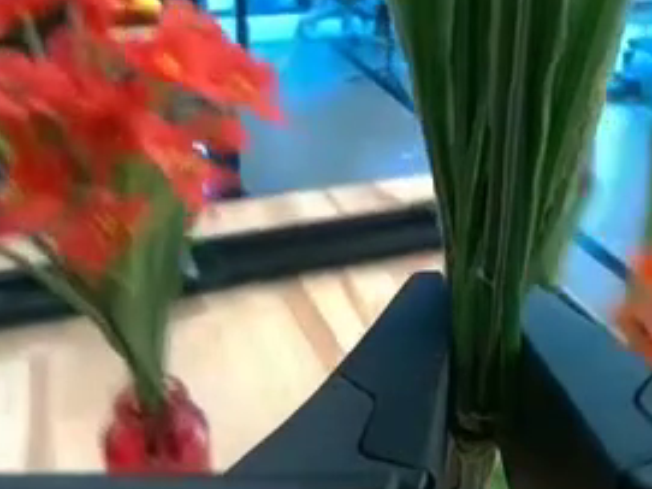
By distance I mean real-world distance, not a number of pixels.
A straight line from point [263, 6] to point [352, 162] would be 1593 mm long.
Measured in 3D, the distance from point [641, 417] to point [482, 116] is 35 mm.
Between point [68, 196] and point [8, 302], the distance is 427 mm.
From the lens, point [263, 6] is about 4262 mm away.
